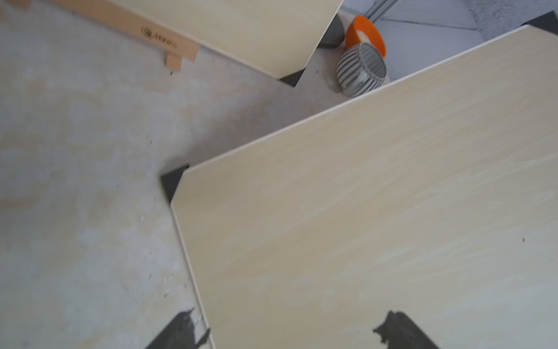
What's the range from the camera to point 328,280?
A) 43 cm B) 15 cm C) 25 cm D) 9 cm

C) 25 cm

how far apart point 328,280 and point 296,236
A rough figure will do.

5 cm.

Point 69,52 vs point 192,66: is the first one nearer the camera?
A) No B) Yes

B) Yes

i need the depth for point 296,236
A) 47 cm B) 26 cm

B) 26 cm

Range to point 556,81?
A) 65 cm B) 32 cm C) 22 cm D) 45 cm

C) 22 cm

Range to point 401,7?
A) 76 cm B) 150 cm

A) 76 cm

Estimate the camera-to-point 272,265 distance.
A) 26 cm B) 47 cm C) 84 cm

A) 26 cm

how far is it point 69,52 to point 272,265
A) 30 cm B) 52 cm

A) 30 cm

